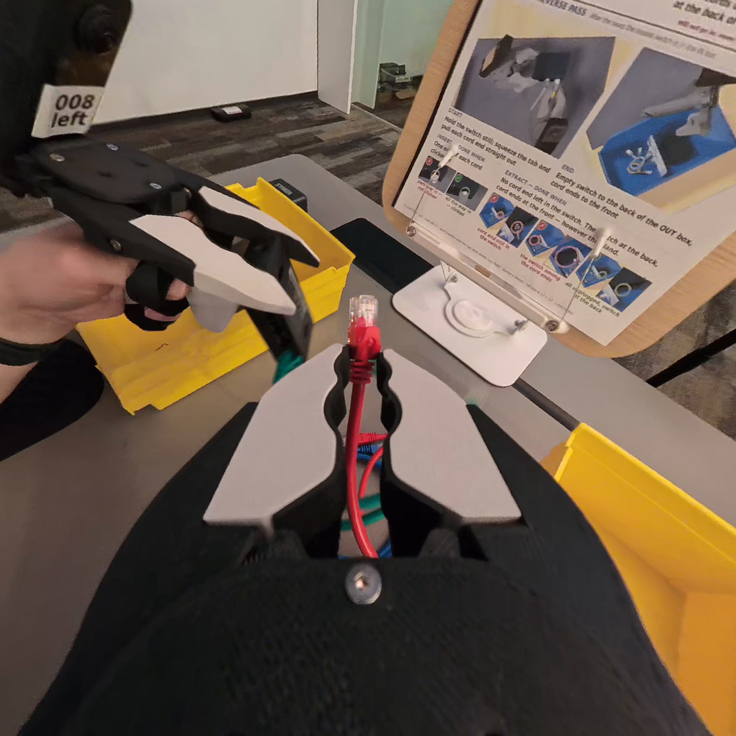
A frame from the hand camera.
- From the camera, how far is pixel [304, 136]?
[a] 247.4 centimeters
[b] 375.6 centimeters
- [a]
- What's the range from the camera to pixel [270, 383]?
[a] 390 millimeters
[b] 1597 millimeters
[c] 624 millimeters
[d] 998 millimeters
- [a]
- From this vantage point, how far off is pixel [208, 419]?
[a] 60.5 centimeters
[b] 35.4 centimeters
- [b]
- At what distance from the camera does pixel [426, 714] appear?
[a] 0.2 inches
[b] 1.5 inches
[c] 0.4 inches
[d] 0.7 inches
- [b]
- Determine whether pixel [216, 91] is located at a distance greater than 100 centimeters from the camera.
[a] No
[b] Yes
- [b]
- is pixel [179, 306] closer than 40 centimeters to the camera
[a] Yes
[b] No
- [a]
